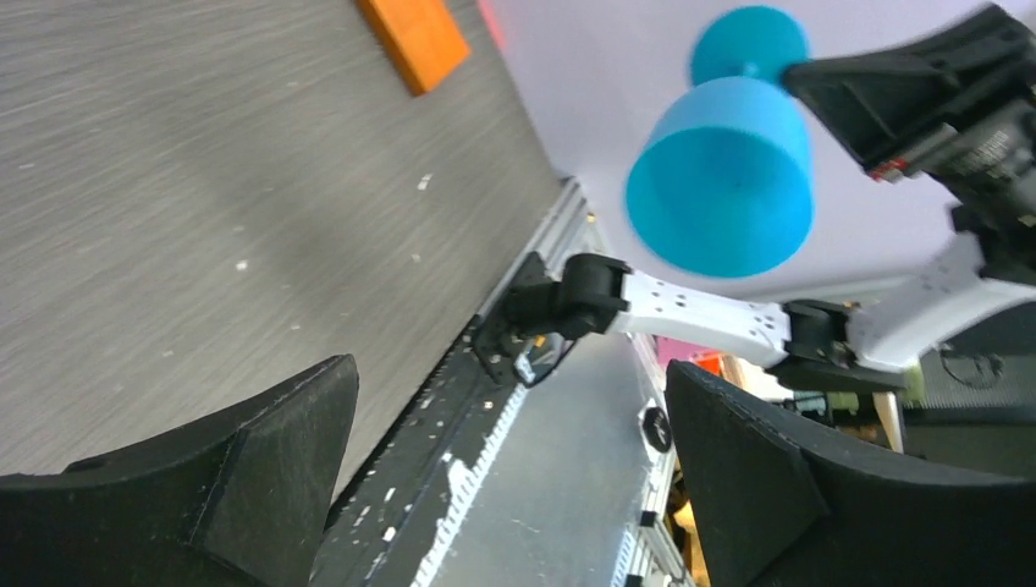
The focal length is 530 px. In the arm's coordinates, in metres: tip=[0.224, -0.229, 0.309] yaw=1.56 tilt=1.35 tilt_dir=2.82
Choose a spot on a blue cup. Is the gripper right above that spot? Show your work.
Blue cup: at (721, 174)
Going straight down, the gripper lands at: (119, 416)
Offset right in the picture ~ 0.105 m
Offset up in the picture ~ 0.096 m
Picture right, in the arm's axes = (cos(yaw), sin(yaw)) = (cos(1.56), sin(1.56)) = (0.011, 1.000)
Picture up, in the arm's axes = (-sin(yaw), cos(yaw)) = (-1.000, 0.011)
Move = offset right * picture right + offset up * picture up = 0.105 * (0.011, 1.000) + 0.096 * (-1.000, 0.011) = (-0.095, 0.106) m
Goal = tip + move = (0.224, -0.229) + (-0.095, 0.106) = (0.129, -0.123) m
Length of the move = sqrt((-0.095)**2 + 0.106**2) = 0.142 m
Lined up (within 0.02 m)? 0.142 >= 0.02, so no
